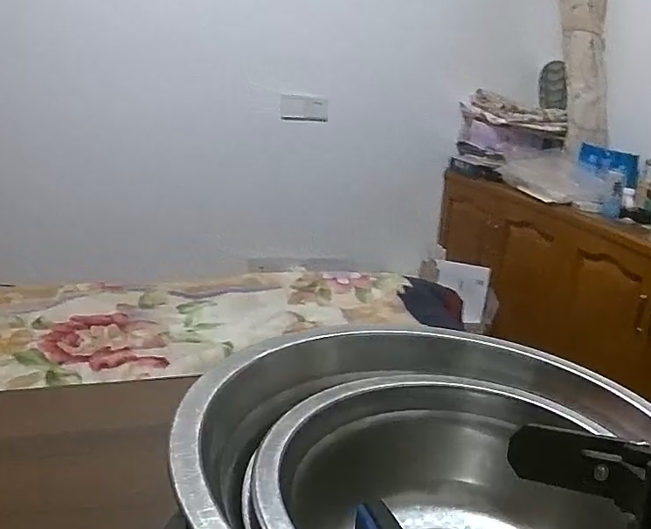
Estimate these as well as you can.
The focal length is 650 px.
What's the camera depth reading for pixel x=621, y=260? About 1.55 m.
closest to cam between pixel x=216, y=269 and pixel x=611, y=460? Pixel x=611, y=460.
What's the camera's distance to pixel x=426, y=43? About 2.26 m.
what depth is pixel x=498, y=269 at About 2.08 m.
For this image, determine the depth of pixel x=626, y=353. About 1.52 m.
I'd like to know the distance between pixel x=611, y=460 and pixel x=498, y=269. About 1.97 m.
How far is pixel x=426, y=43 to pixel x=233, y=237? About 0.99 m.
